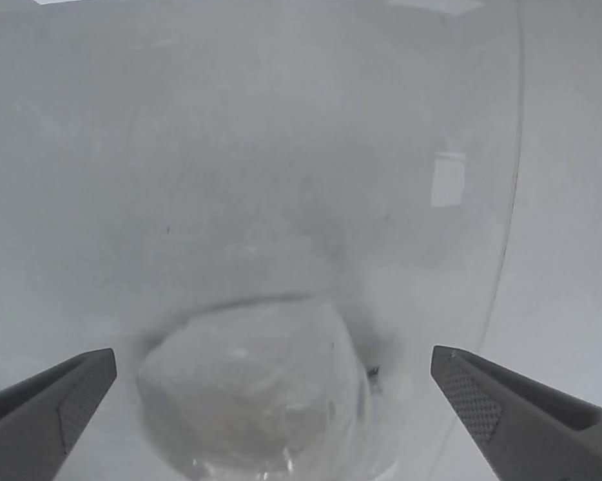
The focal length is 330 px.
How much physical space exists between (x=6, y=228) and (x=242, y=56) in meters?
0.102

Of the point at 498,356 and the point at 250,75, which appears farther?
the point at 498,356

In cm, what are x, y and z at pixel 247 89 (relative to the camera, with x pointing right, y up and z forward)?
(-1.6, 4.7, 9.7)

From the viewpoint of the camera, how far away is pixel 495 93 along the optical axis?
0.394ft

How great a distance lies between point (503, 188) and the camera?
0.137 meters

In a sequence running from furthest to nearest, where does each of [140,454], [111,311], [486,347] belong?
[486,347] → [140,454] → [111,311]

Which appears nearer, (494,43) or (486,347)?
(494,43)

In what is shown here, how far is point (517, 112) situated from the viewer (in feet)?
0.412

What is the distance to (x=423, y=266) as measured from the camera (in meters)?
0.138

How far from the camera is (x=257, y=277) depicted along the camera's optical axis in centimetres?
12.1

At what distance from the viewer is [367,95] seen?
107mm

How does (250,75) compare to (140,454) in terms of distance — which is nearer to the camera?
(250,75)

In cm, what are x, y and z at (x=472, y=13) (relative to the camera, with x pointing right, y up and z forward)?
(7.0, 8.5, 10.5)

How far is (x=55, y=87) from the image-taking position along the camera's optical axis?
0.264ft

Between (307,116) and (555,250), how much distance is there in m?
0.157

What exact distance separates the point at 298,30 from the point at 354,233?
7.4 cm

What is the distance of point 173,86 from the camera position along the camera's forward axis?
3.58 inches

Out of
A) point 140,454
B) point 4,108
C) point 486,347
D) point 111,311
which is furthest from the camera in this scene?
point 486,347

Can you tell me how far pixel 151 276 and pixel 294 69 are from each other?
8.6cm

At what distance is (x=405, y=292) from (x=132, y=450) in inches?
5.84

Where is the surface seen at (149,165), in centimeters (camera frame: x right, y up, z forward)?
(-4.8, 2.3, 9.8)

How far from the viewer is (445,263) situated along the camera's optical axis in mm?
141

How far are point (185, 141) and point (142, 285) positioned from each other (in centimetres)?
5.4
